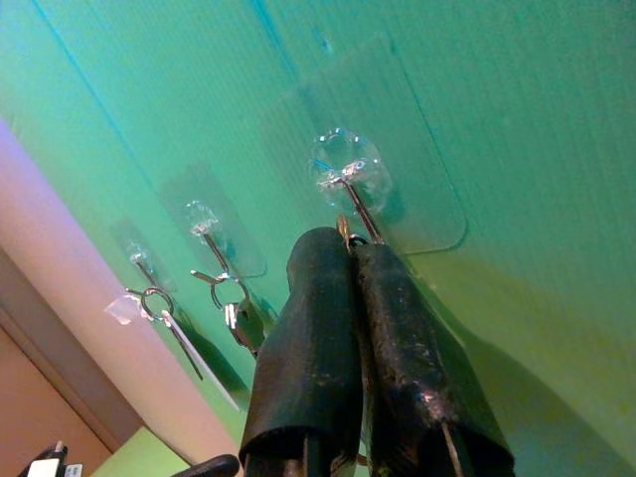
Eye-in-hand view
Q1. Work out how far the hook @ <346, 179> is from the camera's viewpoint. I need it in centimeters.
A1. 11.2 centimeters

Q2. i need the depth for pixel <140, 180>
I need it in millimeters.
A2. 192 millimeters

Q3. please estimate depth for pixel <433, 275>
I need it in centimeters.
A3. 11.2 centimeters

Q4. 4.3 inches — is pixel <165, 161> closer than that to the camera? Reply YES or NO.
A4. NO

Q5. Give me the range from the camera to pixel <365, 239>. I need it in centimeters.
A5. 11.8 centimeters

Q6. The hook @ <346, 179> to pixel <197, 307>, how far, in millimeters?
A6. 164 millimeters

